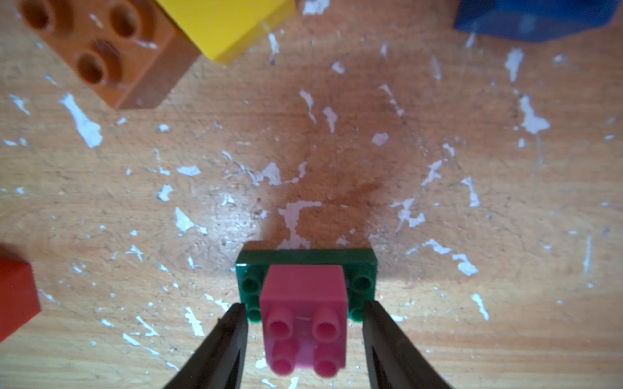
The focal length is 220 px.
Prompt: gripper pushed 0.96 in where it points... still short of the dark green lego plate near (x=304, y=257)?
Response: no

Prompt: Is the pink lego brick near (x=304, y=337) less than 2 in from the gripper's fingertips?
Response: yes

